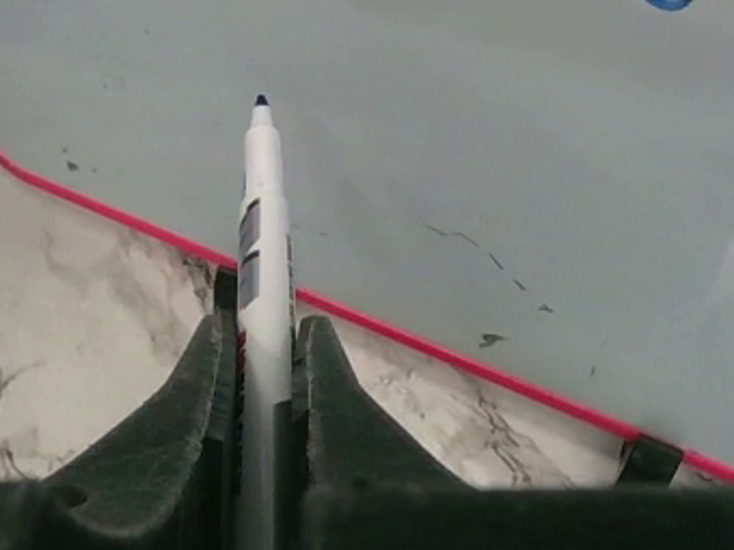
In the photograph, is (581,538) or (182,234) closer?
(581,538)

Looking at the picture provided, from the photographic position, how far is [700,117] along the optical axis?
0.182 meters

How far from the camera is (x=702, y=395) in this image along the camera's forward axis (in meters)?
0.233

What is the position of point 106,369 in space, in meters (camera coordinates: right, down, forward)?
(-0.098, 0.036, 0.316)

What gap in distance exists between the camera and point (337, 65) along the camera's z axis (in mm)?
220

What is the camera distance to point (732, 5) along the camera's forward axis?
0.164 meters

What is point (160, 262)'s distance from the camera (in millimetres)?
331

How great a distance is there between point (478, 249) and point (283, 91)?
2.75 inches

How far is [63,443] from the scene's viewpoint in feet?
1.008

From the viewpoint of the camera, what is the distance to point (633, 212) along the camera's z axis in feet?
0.675

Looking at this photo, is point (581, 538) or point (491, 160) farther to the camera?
point (491, 160)

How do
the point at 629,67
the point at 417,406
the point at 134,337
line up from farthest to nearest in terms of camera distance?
the point at 134,337
the point at 417,406
the point at 629,67

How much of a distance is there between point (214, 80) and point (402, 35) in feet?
0.223

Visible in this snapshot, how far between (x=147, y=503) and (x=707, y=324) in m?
0.177

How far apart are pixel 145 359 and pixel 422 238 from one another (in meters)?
0.128

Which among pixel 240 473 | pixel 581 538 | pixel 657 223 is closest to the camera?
pixel 581 538

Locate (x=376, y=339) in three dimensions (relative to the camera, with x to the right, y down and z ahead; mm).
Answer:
(3, 23, 304)

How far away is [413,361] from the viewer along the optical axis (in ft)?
0.981

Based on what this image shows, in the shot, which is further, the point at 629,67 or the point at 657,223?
the point at 657,223

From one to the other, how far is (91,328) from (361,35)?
0.175 m

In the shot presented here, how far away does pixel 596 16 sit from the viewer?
0.178 metres

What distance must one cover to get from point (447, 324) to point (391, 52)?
0.302 feet

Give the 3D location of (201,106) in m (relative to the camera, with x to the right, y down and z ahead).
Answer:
(-0.051, -0.052, 0.256)
